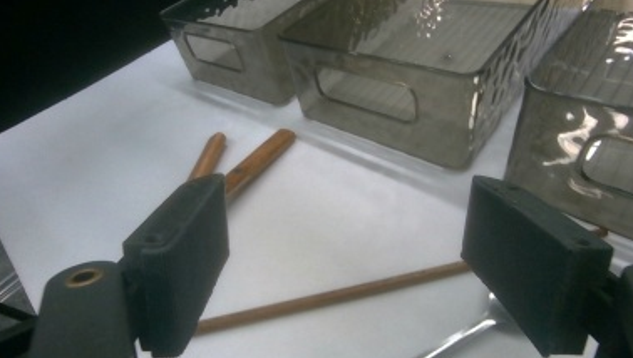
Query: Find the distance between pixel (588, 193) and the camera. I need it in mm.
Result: around 188 mm
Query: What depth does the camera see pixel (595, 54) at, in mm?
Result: around 295 mm
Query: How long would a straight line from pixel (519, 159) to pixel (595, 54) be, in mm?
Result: around 171 mm
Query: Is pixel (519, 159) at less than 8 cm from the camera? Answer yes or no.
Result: no
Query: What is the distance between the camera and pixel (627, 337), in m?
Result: around 0.058 m
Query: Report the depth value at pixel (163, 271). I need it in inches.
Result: around 2.5 in
